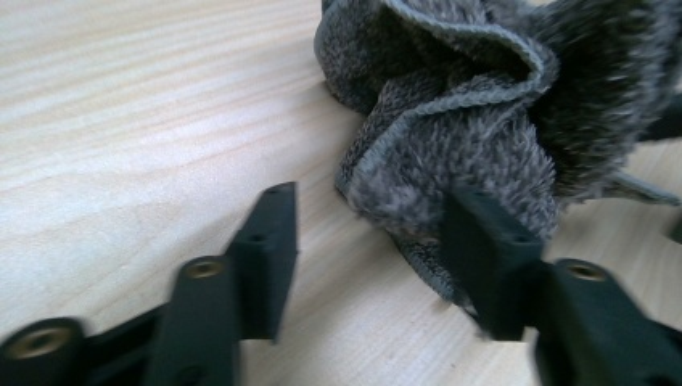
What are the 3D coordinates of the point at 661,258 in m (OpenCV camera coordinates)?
(0.194, 0.040, 0.208)

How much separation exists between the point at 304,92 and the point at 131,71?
7.4 centimetres

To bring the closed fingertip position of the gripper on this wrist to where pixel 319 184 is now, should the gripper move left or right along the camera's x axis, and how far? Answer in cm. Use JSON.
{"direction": "left", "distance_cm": 1.9}

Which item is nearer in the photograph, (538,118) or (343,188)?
(538,118)

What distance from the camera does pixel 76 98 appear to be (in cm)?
12.8

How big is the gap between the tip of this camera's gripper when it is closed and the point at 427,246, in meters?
0.036

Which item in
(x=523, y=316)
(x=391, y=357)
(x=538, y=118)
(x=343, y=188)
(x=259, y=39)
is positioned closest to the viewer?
(x=523, y=316)

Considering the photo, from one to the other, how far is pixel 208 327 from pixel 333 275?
8.0 centimetres

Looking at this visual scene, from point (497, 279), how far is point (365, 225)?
7.8cm

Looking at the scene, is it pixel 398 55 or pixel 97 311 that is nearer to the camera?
pixel 97 311

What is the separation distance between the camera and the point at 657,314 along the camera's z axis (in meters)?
0.183

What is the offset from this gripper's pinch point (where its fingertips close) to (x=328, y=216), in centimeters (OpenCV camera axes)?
(-1.5, 0.3, 3.0)

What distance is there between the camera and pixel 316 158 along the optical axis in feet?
0.504

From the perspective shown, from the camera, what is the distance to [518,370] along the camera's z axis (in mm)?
139

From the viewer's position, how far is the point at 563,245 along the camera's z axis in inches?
7.22

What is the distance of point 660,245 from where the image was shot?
0.704 feet

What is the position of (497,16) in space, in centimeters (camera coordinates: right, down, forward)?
(4.3, -4.8, 9.4)

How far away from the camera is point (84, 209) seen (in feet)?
0.367

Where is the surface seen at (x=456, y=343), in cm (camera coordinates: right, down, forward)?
(4.6, 5.9, 13.5)

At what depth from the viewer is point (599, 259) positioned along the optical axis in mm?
188

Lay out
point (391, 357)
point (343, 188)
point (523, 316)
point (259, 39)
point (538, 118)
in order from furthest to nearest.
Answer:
point (259, 39)
point (343, 188)
point (391, 357)
point (538, 118)
point (523, 316)

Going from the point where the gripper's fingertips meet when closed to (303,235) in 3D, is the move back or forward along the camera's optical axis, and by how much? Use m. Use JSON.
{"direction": "forward", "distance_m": 0.022}

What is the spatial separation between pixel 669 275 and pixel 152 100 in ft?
0.950

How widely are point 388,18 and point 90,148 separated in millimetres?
112

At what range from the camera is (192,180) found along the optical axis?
12.9cm

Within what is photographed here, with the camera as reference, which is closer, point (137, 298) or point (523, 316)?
point (523, 316)

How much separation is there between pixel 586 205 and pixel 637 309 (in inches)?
7.08
